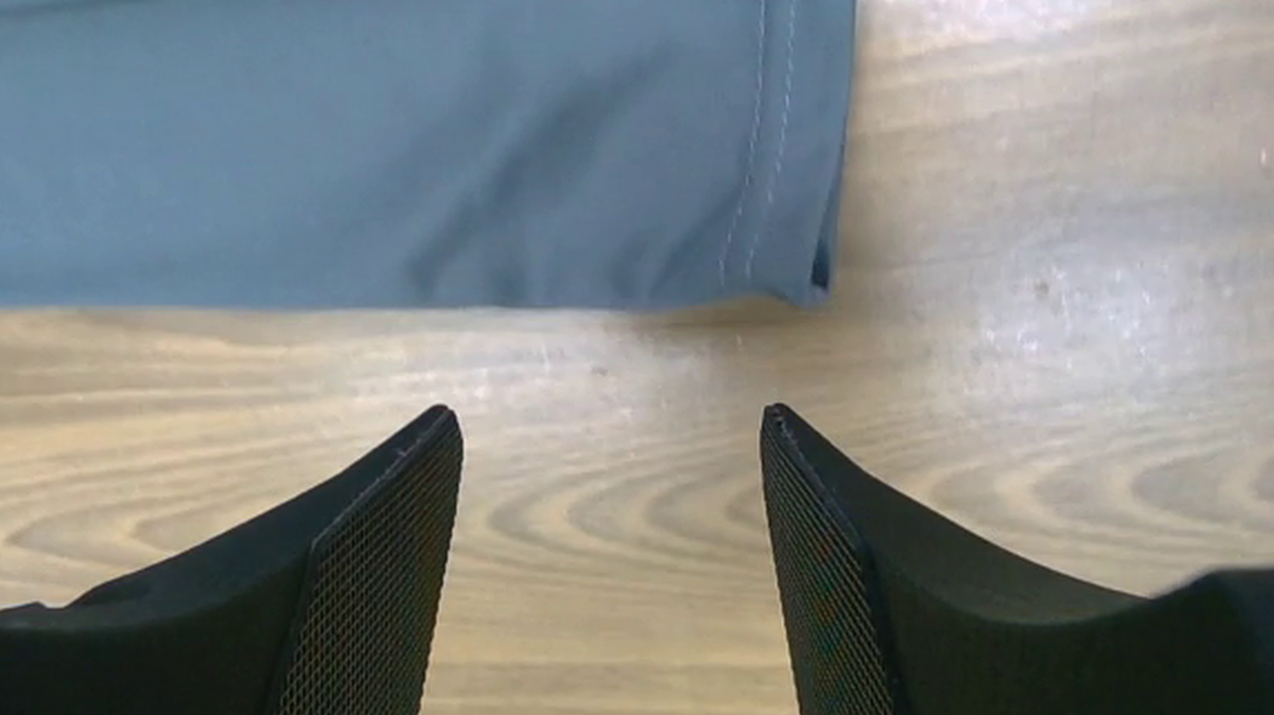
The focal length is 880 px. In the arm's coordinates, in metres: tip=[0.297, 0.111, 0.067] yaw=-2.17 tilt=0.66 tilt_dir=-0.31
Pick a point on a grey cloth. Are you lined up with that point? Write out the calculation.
Grey cloth: pixel (301, 38)
Where the gripper would land if it went straight down: (665, 340)
Error right in the image ≈ -0.083 m
Error up in the image ≈ 0.068 m
Image right, in the arm's axes = (cos(yaw), sin(yaw)) = (cos(-2.17), sin(-2.17)) = (-0.564, -0.826)
Image up, in the arm's axes = (-sin(yaw), cos(yaw)) = (0.826, -0.564)
Move = error right · image right + error up · image up = -0.083 · (-0.564, -0.826) + 0.068 · (0.826, -0.564) = (0.103, 0.030) m
New position = tip + move = (0.297, 0.111) + (0.103, 0.030) = (0.400, 0.141) m
Length of the move = √(0.103² + 0.030²) = 0.107 m
Lined up (within 0.02 m)? 0.107 ≥ 0.02, so no
